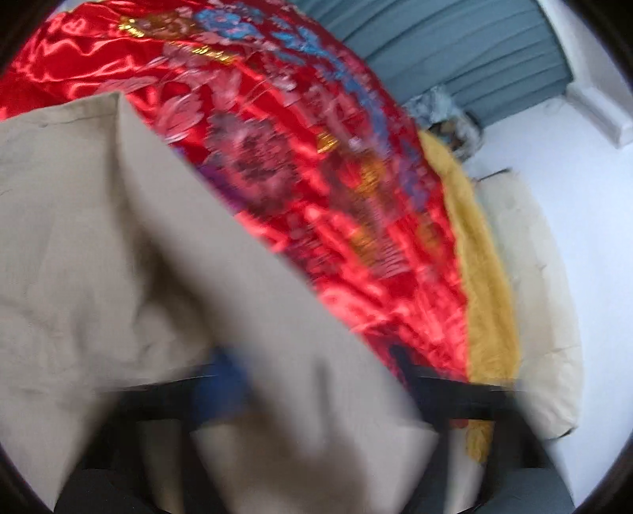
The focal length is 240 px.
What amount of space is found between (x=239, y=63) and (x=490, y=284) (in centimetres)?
102.9

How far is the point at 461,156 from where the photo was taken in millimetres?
1746

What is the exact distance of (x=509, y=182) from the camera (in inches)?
45.75

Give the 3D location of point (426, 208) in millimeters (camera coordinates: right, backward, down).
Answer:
(332, -650, -155)

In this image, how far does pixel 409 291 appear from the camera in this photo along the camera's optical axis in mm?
419

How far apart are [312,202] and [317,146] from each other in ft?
0.31

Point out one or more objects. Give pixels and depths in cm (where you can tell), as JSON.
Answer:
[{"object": "red satin bedcover", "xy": [301, 166], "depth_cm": 29.5}, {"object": "raised pant leg", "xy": [301, 376]}, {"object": "cream pillow", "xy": [542, 316]}]

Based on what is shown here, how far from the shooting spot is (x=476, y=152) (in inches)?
67.52

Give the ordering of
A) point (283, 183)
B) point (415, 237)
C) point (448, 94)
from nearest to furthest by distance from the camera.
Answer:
1. point (283, 183)
2. point (415, 237)
3. point (448, 94)

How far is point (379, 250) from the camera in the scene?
381 millimetres

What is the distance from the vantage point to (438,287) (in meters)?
0.54

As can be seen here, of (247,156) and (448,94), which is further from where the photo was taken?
(448,94)

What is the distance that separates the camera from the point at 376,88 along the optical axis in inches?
35.47

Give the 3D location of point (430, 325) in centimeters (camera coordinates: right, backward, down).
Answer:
(23.9, -44.6, 13.2)

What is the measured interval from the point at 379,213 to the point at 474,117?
217.5cm

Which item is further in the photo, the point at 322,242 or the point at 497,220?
the point at 497,220

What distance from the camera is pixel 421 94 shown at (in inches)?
60.95

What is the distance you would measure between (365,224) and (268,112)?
0.22 meters
